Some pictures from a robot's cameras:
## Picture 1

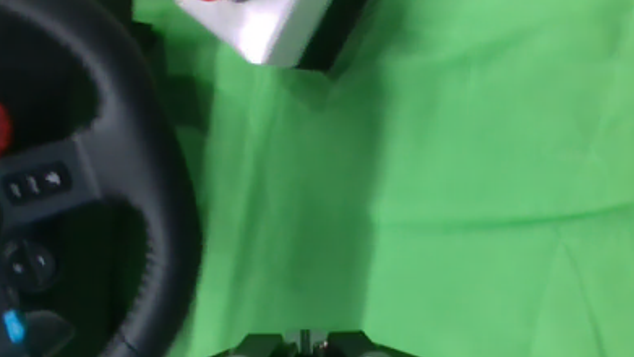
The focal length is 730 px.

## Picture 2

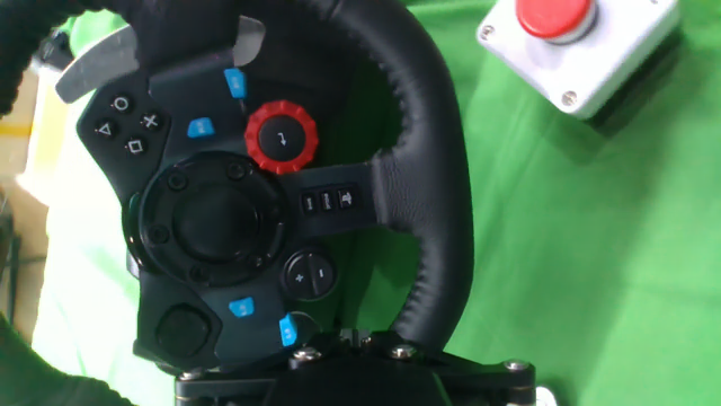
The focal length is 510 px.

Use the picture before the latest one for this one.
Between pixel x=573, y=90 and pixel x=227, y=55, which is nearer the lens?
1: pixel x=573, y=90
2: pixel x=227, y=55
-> 1
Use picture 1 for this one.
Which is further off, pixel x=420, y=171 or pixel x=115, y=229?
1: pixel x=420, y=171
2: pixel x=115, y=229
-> 2
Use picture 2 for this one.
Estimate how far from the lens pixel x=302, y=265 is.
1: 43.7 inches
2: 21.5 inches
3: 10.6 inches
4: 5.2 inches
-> 3
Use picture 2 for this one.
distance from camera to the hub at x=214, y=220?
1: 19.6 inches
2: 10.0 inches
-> 2
